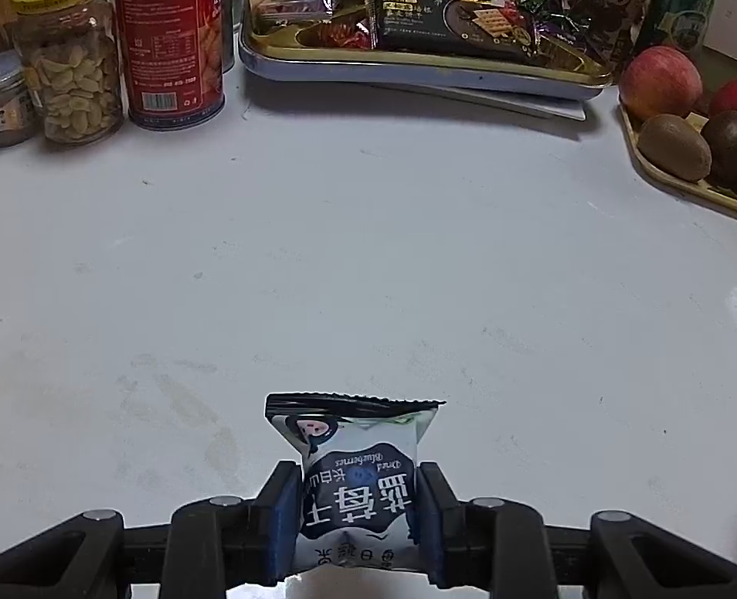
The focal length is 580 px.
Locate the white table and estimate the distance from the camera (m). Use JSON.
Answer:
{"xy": [357, 255], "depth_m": 0.328}

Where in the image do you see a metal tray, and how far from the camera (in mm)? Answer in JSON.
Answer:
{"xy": [419, 68], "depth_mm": 399}

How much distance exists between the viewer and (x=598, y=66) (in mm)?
426

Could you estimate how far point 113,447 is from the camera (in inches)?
9.24

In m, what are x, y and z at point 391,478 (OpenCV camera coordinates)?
(0.006, 0.045, 0.141)

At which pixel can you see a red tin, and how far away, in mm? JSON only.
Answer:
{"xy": [165, 15], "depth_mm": 325}

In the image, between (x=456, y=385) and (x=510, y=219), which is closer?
(x=456, y=385)

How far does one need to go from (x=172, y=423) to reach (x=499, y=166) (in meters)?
0.286

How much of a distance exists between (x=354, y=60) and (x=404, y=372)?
237 mm

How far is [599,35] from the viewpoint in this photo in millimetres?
495

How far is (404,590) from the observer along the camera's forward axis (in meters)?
0.210

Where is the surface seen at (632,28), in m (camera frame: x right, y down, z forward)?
(0.262, -0.275, 0.487)

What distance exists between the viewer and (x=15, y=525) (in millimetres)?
203

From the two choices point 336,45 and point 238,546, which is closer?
point 238,546

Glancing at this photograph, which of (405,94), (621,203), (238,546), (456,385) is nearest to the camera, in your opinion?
(238,546)

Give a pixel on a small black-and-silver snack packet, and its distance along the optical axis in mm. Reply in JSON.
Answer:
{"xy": [354, 457], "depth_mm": 146}

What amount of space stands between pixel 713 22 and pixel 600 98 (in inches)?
6.17

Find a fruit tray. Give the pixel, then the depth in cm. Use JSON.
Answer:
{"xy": [697, 191], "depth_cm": 40.9}

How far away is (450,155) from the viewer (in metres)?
0.404

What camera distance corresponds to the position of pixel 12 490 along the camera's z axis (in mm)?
213

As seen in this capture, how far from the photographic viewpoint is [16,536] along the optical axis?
20.0 cm

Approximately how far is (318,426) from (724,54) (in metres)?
0.574
